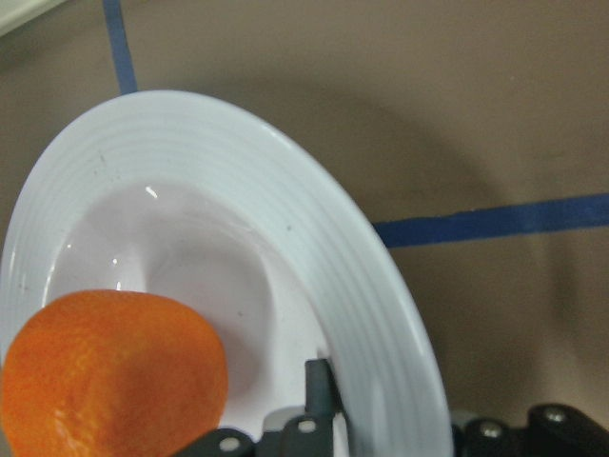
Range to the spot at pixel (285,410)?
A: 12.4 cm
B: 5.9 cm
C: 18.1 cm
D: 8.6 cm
A

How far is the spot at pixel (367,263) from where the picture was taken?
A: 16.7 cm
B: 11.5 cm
B

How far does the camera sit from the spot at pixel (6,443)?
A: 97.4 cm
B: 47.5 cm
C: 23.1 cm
C

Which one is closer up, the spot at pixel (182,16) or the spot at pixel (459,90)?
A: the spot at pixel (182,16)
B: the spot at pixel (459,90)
B

